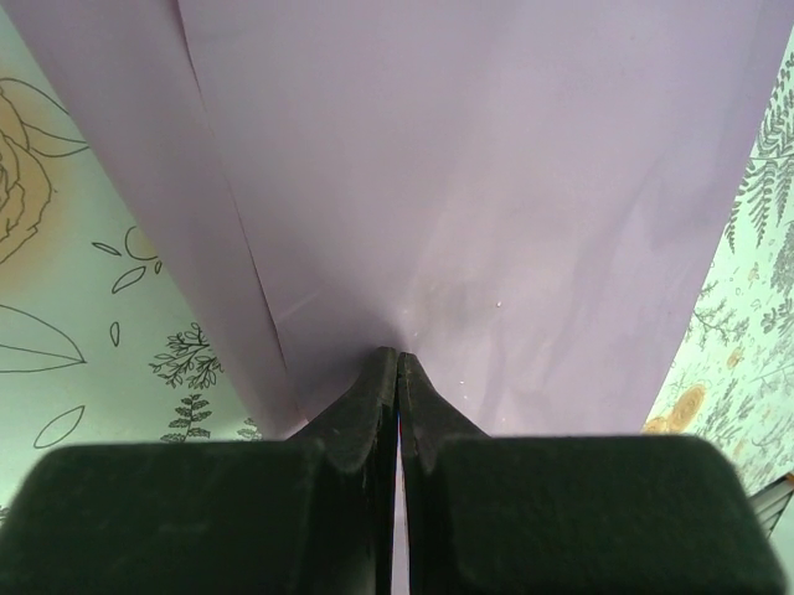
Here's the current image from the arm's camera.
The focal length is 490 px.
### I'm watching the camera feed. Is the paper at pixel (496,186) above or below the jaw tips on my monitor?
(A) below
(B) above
B

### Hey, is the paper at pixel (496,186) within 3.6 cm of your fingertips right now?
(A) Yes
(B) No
B

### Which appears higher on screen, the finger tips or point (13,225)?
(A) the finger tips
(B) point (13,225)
B

